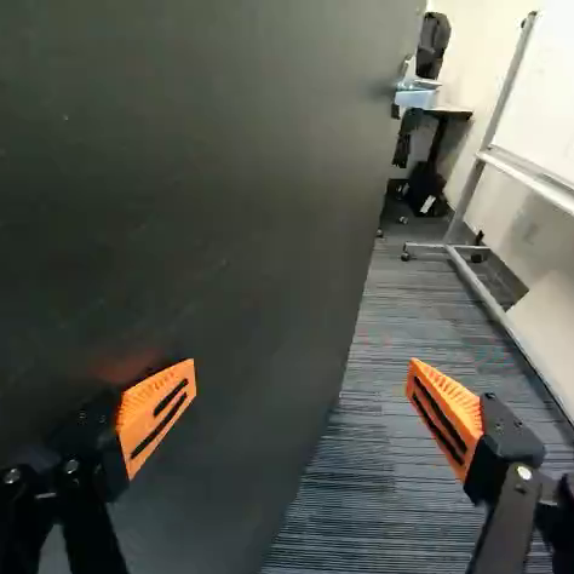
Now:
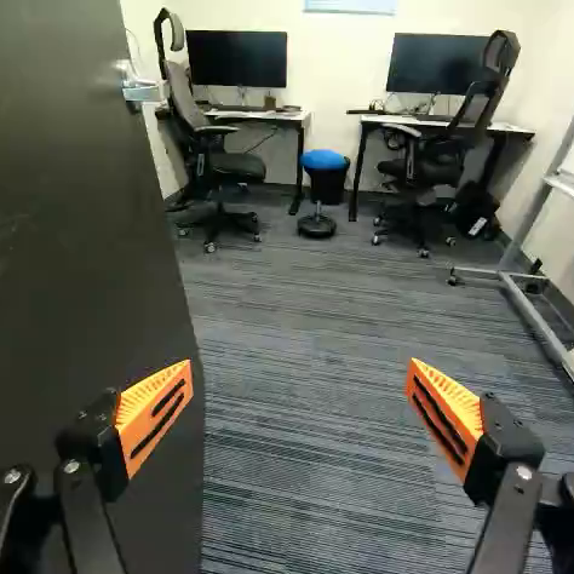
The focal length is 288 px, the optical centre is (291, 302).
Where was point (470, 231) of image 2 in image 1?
[421, 209]
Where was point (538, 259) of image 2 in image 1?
[480, 231]
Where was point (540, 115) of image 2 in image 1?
[475, 95]
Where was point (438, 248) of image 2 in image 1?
[392, 227]
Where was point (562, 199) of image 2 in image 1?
[495, 173]
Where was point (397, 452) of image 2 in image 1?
[357, 416]
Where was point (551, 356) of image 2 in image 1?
[492, 317]
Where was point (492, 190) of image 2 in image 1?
[438, 169]
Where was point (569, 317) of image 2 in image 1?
[508, 282]
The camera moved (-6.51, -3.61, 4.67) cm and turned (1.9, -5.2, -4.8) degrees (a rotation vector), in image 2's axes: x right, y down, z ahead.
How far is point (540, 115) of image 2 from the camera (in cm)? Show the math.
In image 1: (475, 95)
Lens distortion: too large to triangulate
Depth by eye ≈ 203.1 cm
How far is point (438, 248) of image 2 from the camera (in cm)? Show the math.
In image 1: (392, 227)
Lens distortion: small
Without the rotation = (392, 227) rotated by (-1.9, 5.2, 4.8) degrees = (427, 245)
Disparity in x = 427 − 438 = -11 px
Pixels from centre = 427 − 291 = 136 px
Depth = (focal length × move right − pixels from centre × move ahead) ÷ disparity = (288 × (-6.51) − 136 × 4.67) ÷ (-11) = (-1874.88 − 635.12) ÷ (-11) = -2510 ÷ (-11) = 228.2 cm
